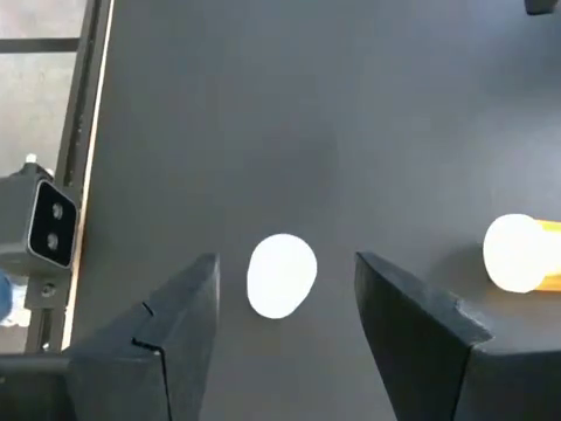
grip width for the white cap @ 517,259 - 4 centimetres.
